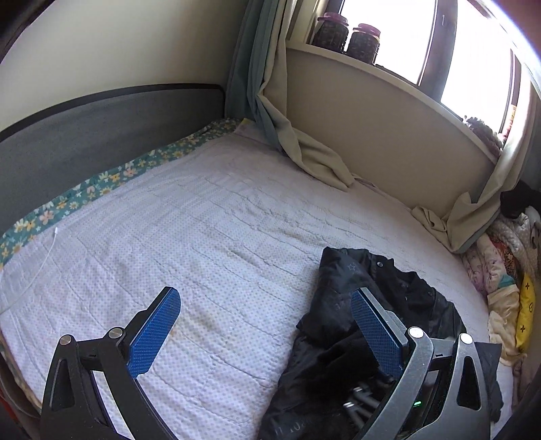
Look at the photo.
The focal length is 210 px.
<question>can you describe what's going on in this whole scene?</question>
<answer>it's a bedroom with a big bed covered in a pale sheet, next to a window with grey-green curtains. a piece of black clothing is lying on the bed near the gripper. there are a couple of jars up on the window ledge and some colourful stuff piled at the right side.</answer>
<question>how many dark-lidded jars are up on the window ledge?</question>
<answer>two jars</answer>
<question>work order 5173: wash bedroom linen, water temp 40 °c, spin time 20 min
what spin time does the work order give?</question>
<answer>20 min</answer>
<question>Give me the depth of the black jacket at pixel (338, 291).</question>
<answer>31.0cm</answer>
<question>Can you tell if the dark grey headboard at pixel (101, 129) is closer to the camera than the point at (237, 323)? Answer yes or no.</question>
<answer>no</answer>
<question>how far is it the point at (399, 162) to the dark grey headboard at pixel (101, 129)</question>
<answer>114.5cm</answer>
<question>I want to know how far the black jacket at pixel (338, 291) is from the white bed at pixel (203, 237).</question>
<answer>27.8cm</answer>
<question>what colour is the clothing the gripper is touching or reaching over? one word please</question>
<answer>black</answer>
